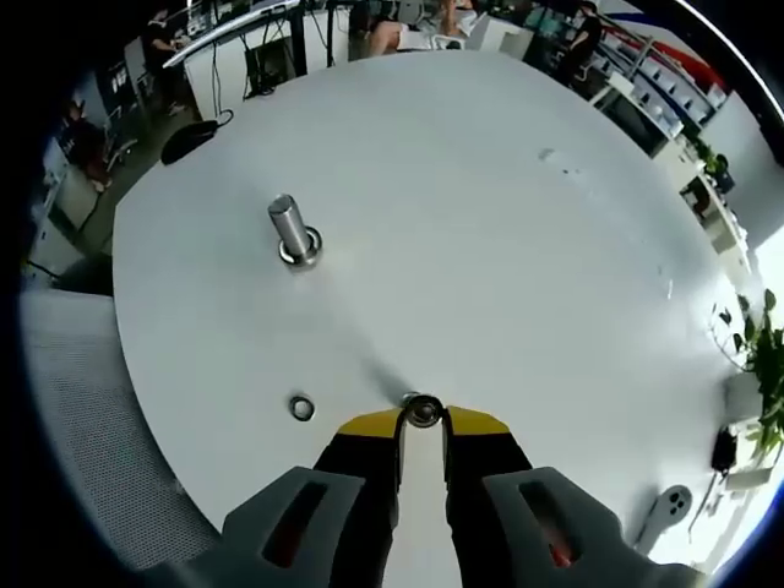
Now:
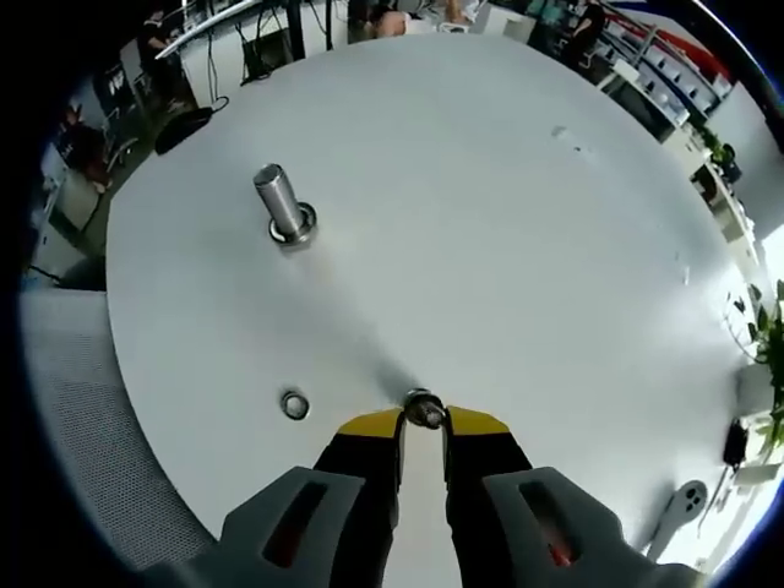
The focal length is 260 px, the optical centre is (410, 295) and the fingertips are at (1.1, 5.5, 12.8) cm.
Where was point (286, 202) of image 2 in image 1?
[295, 229]
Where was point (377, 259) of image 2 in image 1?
[376, 278]
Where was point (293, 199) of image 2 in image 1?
[301, 224]
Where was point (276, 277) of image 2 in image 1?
[283, 293]
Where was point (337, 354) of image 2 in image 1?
[340, 362]
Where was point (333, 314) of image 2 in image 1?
[337, 327]
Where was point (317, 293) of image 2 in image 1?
[322, 309]
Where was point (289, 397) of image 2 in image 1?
[296, 401]
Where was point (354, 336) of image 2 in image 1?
[356, 346]
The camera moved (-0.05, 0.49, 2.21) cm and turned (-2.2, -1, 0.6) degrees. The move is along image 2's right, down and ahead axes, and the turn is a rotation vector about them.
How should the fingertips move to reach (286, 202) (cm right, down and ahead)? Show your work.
Match in image 1: (295, 229)
Lens distortion: too large to triangulate
Depth by eye ≈ 13.3 cm
Right of the camera ≈ -7.3 cm
Down from the camera ≈ -5.5 cm
Offset = (right, down, depth) − fingertips = (-7.3, -5.5, 13.3) − (1.1, 5.5, 12.8) = (-8.4, -11.0, 0.5) cm
Is that point where the fingertips would close? no
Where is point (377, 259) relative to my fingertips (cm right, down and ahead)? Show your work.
Match in image 1: (376, 278)
Lens distortion: small
Without the rotation = (376, 278) rotated by (2.2, 1, -0.6) degrees = (380, 268)
Shift in y = 268 − 259 = 9 px, too small to triangulate
Depth by eye ≈ 17.6 cm
Right of the camera = (x − centre x) × depth ÷ focal length = (377 − 410) × 17.6 ÷ 260 = -2.2 cm
Down from the camera = (y − centre y) × depth ÷ focal length = (259 − 295) × 17.6 ÷ 260 = -2.4 cm
Offset = (right, down, depth) − fingertips = (-2.2, -2.4, 17.6) − (1.1, 5.5, 12.8) = (-3.3, -7.9, 4.8) cm
Is that point where the fingertips would close? no
